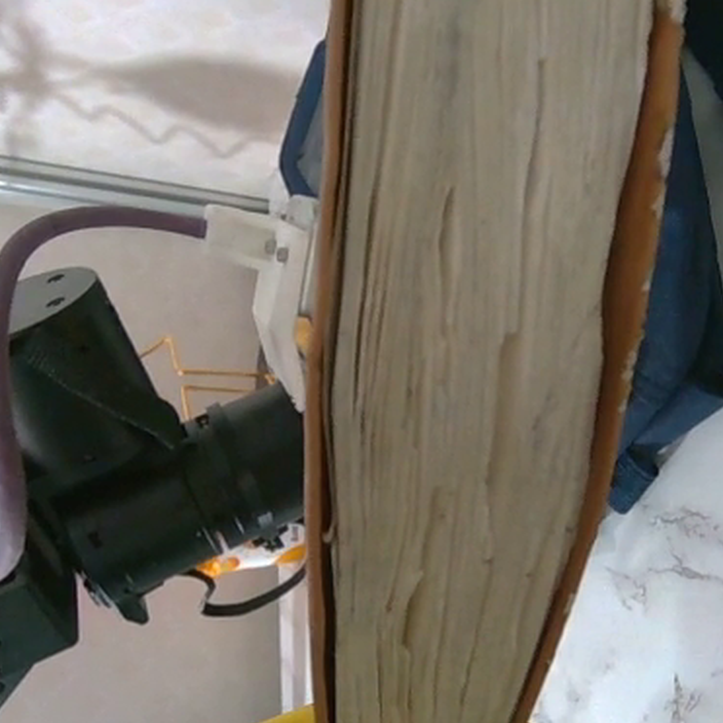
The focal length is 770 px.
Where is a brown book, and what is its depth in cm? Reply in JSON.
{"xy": [501, 110], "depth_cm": 5.0}
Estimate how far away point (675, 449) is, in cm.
32.4
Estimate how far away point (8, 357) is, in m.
0.243
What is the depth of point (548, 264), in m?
0.053
